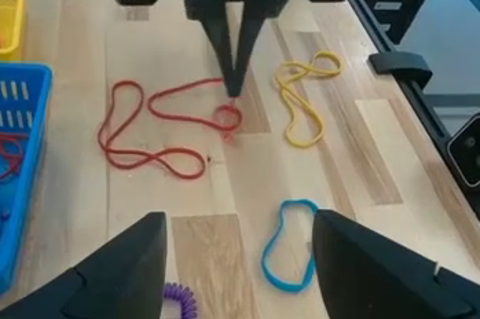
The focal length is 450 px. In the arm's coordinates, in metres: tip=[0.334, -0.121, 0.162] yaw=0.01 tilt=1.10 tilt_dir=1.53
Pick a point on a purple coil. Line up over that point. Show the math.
Purple coil: at (176, 292)
Spot straight below the gripper: below the image
Offset right in the image ≈ -0.011 m
Offset up in the image ≈ 0.061 m
Image right, in the arm's axes = (cos(yaw), sin(yaw)) = (cos(0.01), sin(0.01)) = (1.000, 0.010)
Image up, in the arm's axes = (-sin(yaw), cos(yaw)) = (-0.010, 1.000)
Move = offset right × image right + offset up × image up = -0.011 × (1.000, 0.010) + 0.061 × (-0.010, 1.000) = (-0.012, 0.061) m
New position = tip + move = (0.334, -0.121) + (-0.012, 0.061) = (0.322, -0.060) m
Distance to move = √((-0.012)² + 0.061²) = 0.062 m
Lined up before moving (within 0.02 m)? 0.062 ≥ 0.02, so no
